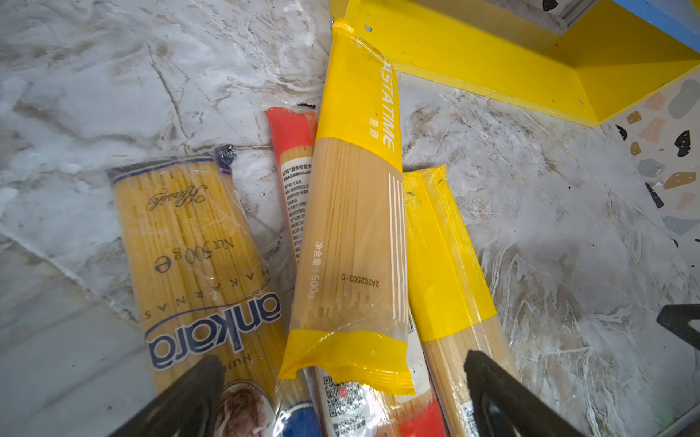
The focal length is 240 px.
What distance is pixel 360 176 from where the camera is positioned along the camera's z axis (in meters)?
0.185

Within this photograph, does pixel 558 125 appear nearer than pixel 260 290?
No

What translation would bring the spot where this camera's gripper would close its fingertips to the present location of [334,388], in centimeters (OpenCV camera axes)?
(-0.7, 4.5, 6.6)

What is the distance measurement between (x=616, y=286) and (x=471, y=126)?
28.8cm

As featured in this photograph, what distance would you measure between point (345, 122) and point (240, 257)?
0.413ft

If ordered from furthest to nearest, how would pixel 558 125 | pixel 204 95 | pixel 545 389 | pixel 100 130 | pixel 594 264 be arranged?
pixel 558 125
pixel 594 264
pixel 545 389
pixel 204 95
pixel 100 130

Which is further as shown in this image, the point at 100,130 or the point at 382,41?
the point at 382,41

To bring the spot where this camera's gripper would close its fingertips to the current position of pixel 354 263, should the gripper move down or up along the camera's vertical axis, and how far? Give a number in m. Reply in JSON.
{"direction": "up", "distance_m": 0.031}

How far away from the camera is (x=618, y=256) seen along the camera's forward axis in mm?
363

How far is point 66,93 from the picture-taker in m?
0.180

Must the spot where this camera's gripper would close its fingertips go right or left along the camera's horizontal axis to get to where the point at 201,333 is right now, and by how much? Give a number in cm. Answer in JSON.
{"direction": "left", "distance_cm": 8.2}

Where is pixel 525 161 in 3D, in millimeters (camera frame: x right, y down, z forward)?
(256, -92, 352)

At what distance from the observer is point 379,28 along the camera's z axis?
1.011 ft

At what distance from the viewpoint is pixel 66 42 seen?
19.0cm

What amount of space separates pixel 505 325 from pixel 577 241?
0.627ft

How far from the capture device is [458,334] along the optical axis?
20.5 cm

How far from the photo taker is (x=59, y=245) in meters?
0.154

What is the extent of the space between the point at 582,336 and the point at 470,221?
0.601 ft

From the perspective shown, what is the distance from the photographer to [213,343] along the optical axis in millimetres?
141

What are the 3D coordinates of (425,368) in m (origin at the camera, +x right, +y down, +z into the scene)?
(0.060, 0.098, 0.187)

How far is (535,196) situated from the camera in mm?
335

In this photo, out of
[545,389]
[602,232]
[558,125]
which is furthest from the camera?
[558,125]

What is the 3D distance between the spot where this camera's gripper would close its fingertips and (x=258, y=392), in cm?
7.8

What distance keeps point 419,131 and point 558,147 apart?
10.73 inches

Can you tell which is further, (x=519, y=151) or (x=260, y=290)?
(x=519, y=151)

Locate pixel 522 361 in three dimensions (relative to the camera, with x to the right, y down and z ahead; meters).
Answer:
(0.178, 0.123, 0.249)

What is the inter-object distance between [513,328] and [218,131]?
1.105 ft
